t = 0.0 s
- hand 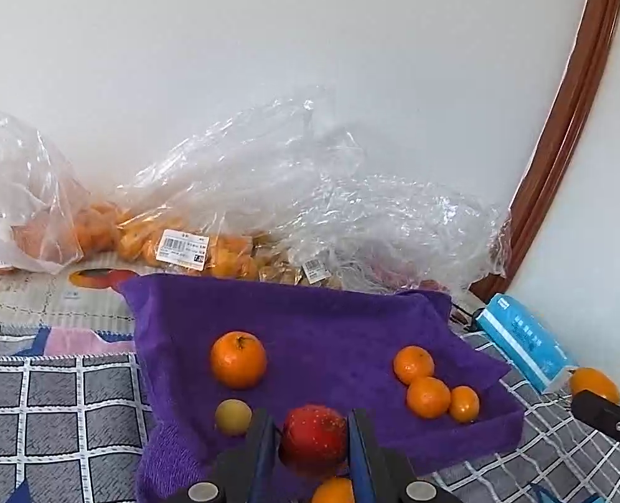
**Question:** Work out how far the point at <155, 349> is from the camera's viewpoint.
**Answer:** 22.9cm

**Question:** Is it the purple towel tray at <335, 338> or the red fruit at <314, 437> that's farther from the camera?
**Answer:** the purple towel tray

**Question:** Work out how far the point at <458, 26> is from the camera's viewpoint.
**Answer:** 51.4cm

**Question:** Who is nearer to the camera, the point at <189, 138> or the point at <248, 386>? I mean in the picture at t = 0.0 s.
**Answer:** the point at <248, 386>

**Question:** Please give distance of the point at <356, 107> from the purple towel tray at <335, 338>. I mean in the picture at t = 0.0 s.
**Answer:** 32.9cm

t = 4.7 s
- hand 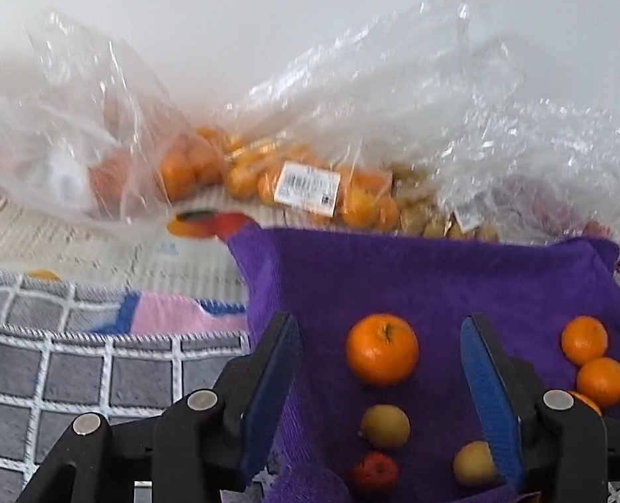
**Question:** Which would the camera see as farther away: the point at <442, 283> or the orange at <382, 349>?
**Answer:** the point at <442, 283>

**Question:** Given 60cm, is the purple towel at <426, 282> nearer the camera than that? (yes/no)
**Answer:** yes

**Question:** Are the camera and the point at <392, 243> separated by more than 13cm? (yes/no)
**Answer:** yes

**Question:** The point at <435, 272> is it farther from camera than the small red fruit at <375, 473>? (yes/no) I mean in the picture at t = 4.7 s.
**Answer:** yes

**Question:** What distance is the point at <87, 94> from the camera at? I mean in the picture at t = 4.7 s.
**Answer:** 19.8cm

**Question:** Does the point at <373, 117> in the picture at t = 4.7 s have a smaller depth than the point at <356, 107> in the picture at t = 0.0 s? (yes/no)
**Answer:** yes

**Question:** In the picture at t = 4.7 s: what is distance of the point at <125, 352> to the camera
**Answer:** 21.8cm

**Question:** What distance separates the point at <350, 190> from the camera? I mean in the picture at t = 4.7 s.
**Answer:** 35.5cm

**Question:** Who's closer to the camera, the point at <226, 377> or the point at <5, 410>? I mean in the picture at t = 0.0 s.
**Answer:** the point at <5, 410>

